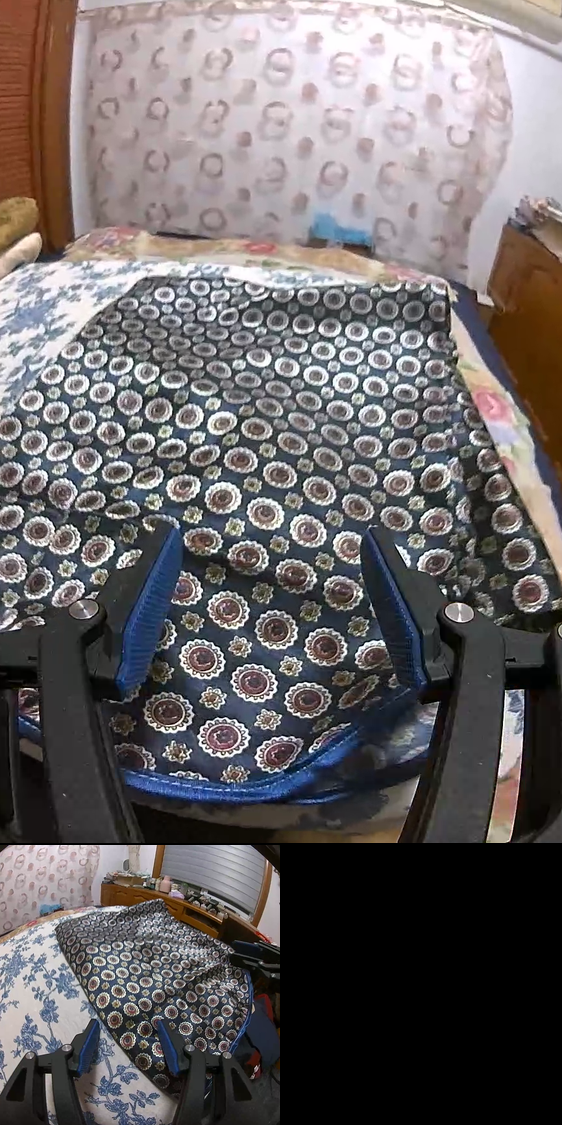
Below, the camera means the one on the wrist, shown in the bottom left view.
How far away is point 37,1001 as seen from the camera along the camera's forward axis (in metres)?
0.124

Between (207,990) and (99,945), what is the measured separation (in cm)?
15.9

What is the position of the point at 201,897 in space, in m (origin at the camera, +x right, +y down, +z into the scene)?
(0.672, -0.926, 1.074)

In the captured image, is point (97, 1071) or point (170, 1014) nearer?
point (97, 1071)

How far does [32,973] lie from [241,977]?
35.3 centimetres

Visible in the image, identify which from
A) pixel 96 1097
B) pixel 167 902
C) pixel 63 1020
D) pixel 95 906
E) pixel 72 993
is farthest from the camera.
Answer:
pixel 95 906

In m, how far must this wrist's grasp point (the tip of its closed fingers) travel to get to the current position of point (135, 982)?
0.047

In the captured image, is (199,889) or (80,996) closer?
(80,996)

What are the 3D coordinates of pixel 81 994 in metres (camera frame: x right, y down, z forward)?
(-0.069, 0.011, 0.145)

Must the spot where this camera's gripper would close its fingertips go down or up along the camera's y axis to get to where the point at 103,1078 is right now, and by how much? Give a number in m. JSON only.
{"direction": "down", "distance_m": 0.043}

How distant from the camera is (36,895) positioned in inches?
41.85

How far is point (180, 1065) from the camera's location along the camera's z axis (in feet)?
0.210

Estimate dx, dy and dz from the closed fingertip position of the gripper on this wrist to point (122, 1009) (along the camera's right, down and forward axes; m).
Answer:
(-0.006, -0.014, -0.005)

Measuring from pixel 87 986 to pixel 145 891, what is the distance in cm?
156.0

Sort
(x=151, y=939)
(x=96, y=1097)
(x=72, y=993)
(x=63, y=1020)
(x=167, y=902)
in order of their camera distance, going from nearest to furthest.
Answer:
(x=96, y=1097)
(x=63, y=1020)
(x=72, y=993)
(x=151, y=939)
(x=167, y=902)

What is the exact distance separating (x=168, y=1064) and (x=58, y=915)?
4.737ft

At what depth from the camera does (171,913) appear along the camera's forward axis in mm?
1181

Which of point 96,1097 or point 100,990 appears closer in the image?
point 96,1097

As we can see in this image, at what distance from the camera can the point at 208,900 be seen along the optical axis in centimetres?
100.6

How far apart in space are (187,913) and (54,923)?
1.211 meters

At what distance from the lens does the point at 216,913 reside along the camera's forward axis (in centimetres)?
103.1

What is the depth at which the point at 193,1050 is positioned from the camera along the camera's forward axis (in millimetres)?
72

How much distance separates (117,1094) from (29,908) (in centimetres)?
213.4

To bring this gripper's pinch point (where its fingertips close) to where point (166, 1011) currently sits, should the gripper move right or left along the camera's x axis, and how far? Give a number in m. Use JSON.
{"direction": "right", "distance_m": 0.039}

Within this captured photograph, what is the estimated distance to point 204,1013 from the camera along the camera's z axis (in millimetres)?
138

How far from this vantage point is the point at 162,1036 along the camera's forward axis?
100 millimetres

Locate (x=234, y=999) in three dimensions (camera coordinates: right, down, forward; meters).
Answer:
(0.140, 0.020, 0.157)
